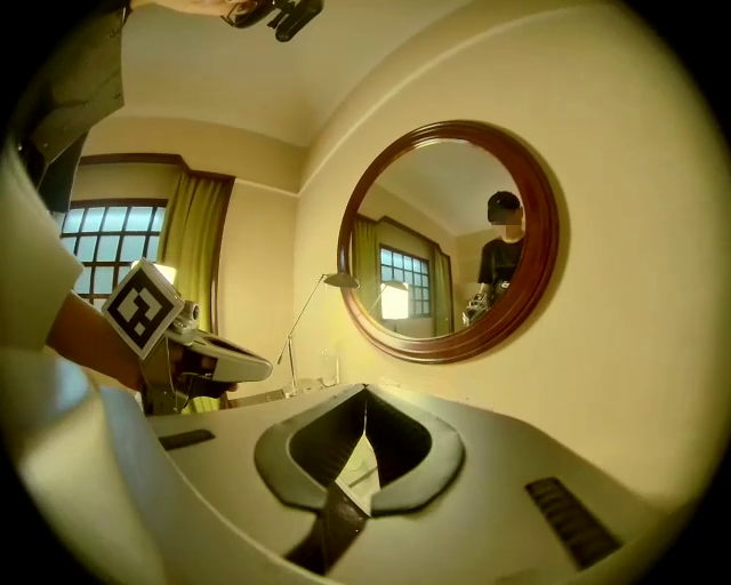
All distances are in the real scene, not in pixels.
- point (396, 265) / point (375, 329) distance: 23 cm
- point (230, 306) distance from lens: 105 cm
- d(point (230, 306), point (273, 171)): 125 cm
